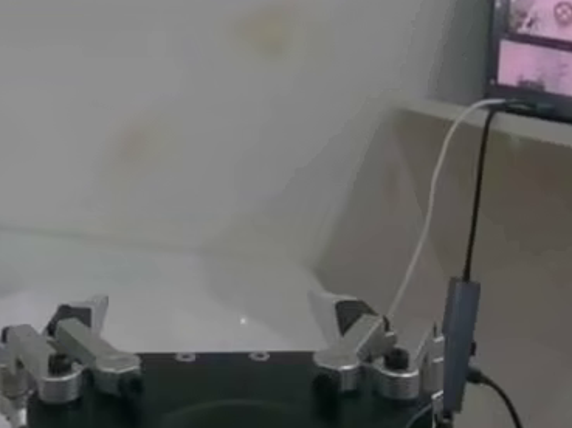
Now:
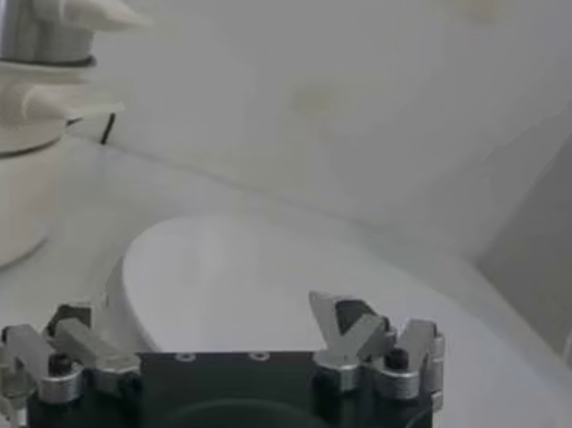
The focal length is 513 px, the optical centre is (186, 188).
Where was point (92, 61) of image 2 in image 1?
out of view
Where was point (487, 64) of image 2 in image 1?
[286, 90]
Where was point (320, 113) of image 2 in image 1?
[145, 158]
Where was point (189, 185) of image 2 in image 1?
[24, 251]
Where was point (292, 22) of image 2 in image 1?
[100, 75]
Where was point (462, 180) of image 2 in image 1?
[287, 197]
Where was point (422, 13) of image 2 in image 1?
[219, 52]
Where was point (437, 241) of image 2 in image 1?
[277, 256]
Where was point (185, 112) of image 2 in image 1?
[12, 176]
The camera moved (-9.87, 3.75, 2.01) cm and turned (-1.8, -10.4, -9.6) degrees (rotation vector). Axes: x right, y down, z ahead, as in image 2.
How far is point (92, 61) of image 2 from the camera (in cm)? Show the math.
In image 1: out of view, so can't triangulate
Depth by eye ≈ 38.2 cm
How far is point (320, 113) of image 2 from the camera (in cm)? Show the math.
In image 1: (145, 158)
Lens distortion: small
With the camera's turn undone = (145, 158) rotated by (1.8, 10.4, 9.6) degrees = (245, 143)
Disparity in x = 245 − 320 = -75 px
Pixels from centre = 245 − 186 = 59 px
Depth = (focal length × move right − pixels from centre × move ahead) / disparity = (513 × (-9.87) − 59 × 2.01) / (-75) = (-5063.31 − 118.59) / (-75) = -5181.9 / (-75) = 69.1 cm
